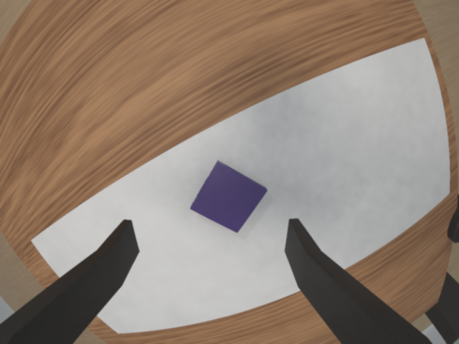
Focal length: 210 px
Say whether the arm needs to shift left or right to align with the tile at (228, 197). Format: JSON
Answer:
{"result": "right"}
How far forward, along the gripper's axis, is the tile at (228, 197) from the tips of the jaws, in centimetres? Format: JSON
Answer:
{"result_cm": 9.3}
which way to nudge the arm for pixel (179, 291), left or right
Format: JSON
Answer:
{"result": "left"}
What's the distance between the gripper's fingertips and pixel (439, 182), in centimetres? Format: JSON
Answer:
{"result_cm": 35.3}
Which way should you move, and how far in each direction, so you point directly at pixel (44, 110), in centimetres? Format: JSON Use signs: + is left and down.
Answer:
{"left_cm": 21.4, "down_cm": -8.7}
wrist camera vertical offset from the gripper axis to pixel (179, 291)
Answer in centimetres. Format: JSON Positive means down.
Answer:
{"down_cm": 16.6}
